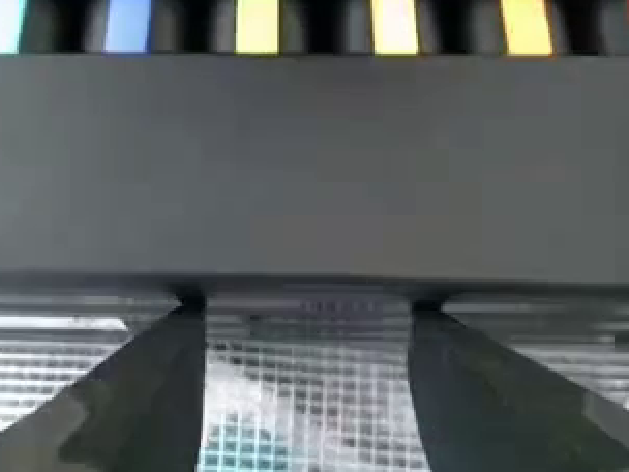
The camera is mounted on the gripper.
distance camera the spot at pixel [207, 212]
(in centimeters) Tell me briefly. Looks like 8.7 cm.
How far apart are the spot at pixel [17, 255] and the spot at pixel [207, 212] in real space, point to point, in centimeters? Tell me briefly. Looks like 2.5 cm.
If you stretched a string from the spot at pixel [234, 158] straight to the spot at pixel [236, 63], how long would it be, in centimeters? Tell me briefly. 1.5 cm
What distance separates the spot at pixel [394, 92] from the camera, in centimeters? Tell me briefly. Its depth is about 9.5 cm.
